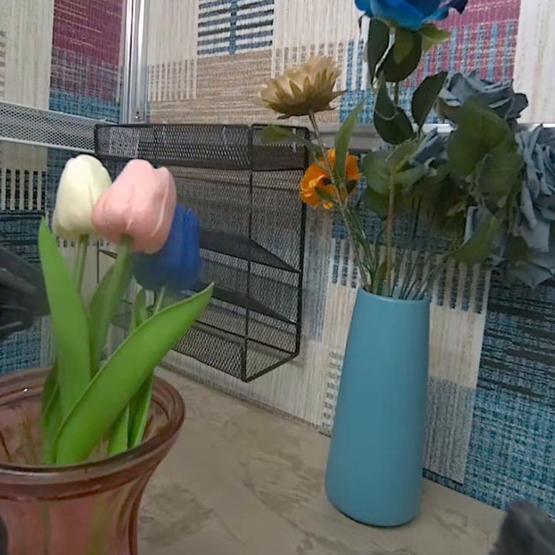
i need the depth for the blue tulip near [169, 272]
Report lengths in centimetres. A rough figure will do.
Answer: 26cm.
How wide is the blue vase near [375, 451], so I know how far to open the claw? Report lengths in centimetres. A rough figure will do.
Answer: Best guess: 9cm.
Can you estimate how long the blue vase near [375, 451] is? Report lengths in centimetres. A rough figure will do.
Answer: Best guess, 21cm.
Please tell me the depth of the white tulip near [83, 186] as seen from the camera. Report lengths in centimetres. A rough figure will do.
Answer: Somewhere near 26cm.
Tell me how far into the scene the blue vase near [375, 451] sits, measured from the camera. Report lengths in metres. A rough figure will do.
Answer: Approximately 0.50m.
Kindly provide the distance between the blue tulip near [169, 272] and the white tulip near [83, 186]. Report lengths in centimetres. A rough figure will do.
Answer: I'd say 6cm.
